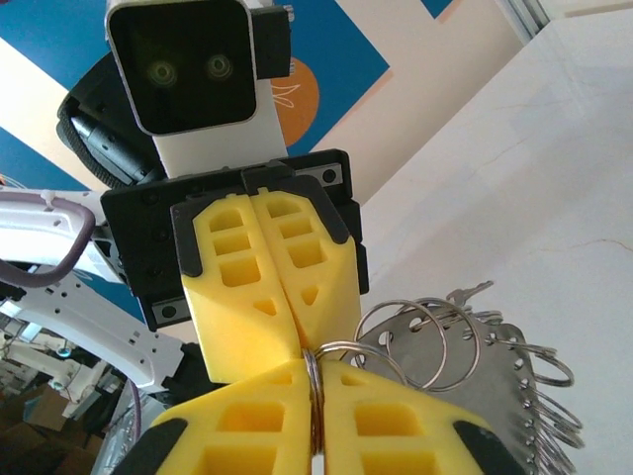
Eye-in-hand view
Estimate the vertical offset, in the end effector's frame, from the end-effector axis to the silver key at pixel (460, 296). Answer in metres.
Down by 0.169 metres.

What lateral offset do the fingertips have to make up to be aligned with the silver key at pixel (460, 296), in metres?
Right by 0.151 metres.

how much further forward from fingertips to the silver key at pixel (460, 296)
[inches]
10.8 inches.

